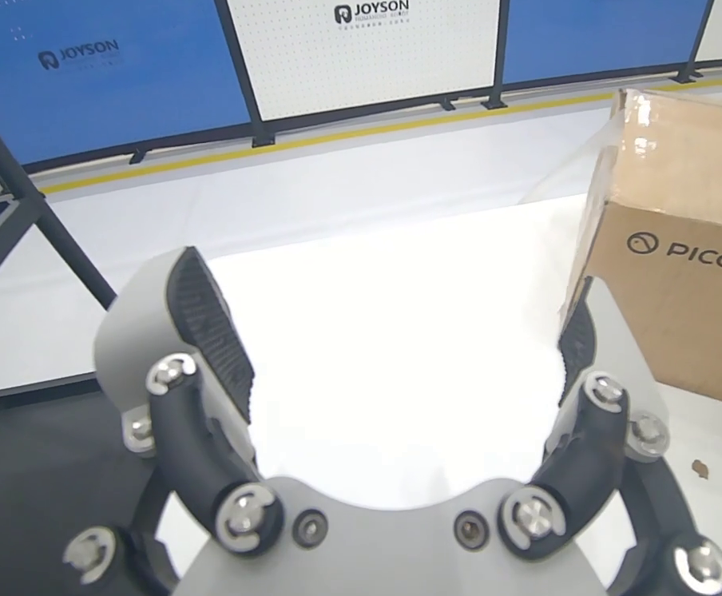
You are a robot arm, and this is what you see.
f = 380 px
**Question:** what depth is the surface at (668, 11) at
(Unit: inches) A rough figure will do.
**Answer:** 78 in

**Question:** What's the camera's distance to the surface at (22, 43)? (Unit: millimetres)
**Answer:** 1720 mm

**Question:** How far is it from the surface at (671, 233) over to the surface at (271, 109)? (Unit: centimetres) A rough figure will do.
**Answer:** 232 cm

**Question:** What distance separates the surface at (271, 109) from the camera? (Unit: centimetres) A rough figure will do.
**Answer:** 215 cm

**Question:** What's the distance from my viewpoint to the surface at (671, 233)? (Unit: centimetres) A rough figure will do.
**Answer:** 21 cm

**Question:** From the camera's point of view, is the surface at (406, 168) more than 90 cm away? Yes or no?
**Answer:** Yes

